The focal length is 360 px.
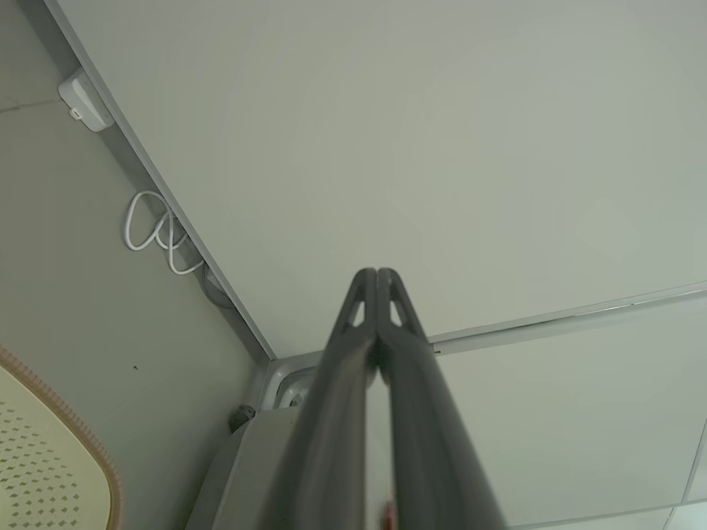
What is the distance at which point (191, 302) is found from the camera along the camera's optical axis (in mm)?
839

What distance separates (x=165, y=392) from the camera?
2.352 feet

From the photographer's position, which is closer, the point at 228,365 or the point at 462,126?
the point at 462,126

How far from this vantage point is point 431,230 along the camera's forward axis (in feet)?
2.407

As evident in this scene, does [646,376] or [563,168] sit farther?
[646,376]

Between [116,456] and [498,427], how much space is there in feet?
3.190

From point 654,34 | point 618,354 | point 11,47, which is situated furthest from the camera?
point 618,354

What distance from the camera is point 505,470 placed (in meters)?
1.210

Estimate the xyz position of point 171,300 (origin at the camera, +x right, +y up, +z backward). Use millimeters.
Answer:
(-375, -73, -781)

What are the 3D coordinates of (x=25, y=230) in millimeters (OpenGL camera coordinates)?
(-470, 51, -540)

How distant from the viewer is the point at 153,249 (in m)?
0.770

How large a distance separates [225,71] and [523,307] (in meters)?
0.780

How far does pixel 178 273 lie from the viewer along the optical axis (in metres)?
0.822

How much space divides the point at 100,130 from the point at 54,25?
19.1cm

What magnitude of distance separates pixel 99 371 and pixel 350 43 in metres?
0.656

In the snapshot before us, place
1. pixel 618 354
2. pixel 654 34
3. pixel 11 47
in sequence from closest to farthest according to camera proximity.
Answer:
pixel 654 34 < pixel 11 47 < pixel 618 354

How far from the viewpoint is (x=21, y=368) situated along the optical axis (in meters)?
0.356

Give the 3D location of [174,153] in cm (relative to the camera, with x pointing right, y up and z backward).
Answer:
(-33.2, 20.9, -69.0)

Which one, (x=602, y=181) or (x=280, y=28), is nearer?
(x=280, y=28)

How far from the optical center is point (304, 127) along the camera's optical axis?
641 millimetres

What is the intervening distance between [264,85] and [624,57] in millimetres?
594

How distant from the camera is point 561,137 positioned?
0.605 metres

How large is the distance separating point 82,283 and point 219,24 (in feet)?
1.527
